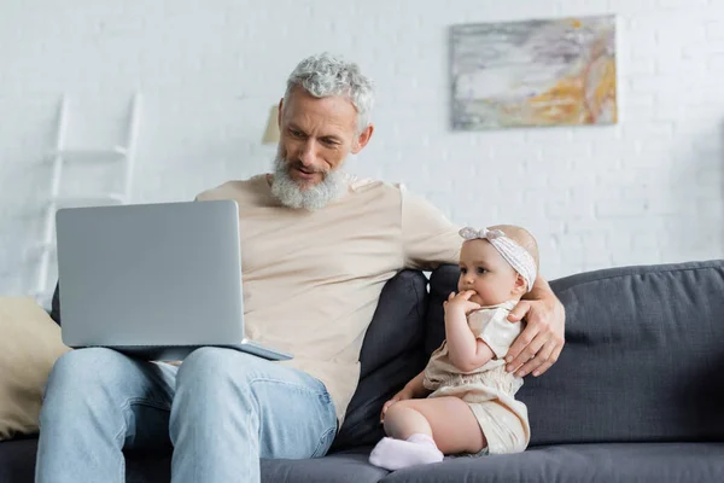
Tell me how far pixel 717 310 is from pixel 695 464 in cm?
46

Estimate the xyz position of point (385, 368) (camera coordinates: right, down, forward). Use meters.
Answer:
(0.06, 0.30, 2.23)

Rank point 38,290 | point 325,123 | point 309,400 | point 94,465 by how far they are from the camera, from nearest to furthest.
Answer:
point 94,465
point 309,400
point 325,123
point 38,290

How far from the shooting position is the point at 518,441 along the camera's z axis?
1965 millimetres

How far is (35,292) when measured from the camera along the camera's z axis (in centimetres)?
471

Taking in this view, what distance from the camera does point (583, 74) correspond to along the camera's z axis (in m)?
4.58

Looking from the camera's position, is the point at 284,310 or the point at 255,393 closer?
the point at 255,393

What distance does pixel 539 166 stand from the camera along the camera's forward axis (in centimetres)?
460

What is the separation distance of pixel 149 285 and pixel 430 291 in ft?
2.76

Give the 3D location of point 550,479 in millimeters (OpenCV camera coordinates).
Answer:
(340, 429, 1709)

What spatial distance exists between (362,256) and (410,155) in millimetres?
2527

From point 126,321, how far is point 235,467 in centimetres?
35

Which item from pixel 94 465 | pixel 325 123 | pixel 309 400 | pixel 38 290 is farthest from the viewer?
pixel 38 290

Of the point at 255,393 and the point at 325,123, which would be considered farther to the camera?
the point at 325,123

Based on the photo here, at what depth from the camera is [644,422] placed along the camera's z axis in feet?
6.68

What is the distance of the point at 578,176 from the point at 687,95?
0.64 metres

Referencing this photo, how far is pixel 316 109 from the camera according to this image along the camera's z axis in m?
2.29

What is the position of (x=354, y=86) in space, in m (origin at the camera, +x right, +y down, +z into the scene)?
(-0.02, -0.38, 2.33)

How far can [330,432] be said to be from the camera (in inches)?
79.0

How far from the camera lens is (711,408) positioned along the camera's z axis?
2010 millimetres

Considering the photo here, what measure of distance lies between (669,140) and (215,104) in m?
2.25

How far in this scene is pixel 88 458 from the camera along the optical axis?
5.30 feet

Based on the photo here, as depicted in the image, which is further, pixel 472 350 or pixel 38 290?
pixel 38 290
